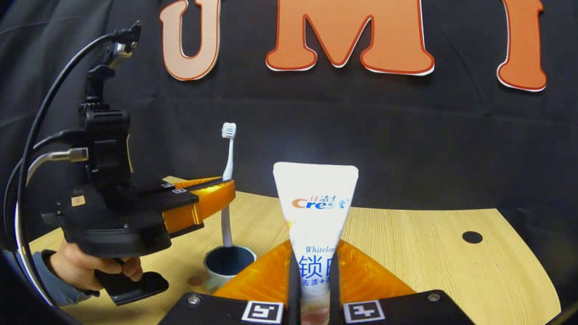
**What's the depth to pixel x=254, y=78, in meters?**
0.524 m

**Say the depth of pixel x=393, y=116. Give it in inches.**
17.5 in

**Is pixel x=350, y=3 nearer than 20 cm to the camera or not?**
No

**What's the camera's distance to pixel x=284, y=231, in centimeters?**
49.7 cm

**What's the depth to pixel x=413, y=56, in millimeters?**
361 mm

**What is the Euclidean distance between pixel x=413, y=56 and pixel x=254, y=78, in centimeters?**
36.5 cm

